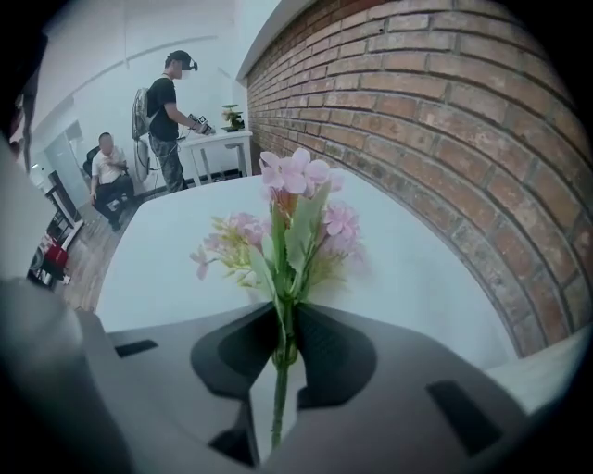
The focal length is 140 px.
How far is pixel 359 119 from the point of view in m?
0.304

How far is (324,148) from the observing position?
19.03 inches

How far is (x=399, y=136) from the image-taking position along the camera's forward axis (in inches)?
9.07

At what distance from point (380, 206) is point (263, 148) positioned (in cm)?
129.3

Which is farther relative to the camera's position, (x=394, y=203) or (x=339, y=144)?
(x=339, y=144)

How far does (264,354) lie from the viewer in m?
0.081

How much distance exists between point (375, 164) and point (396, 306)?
0.352 m

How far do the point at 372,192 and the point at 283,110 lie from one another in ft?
2.562

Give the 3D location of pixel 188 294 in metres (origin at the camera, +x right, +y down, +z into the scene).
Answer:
(-0.117, 0.067, 0.134)

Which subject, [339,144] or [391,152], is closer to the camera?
[391,152]

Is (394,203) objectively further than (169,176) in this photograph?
No

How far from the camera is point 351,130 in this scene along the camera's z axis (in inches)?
13.57

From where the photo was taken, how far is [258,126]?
1.165 metres

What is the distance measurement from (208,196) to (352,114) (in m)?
0.463

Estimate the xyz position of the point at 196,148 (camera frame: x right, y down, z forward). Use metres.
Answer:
(-0.761, -0.722, 0.908)

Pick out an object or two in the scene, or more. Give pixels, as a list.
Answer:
- thin green stem (279, 390)

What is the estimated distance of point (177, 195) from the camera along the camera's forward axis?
285 millimetres

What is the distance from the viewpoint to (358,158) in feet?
1.196
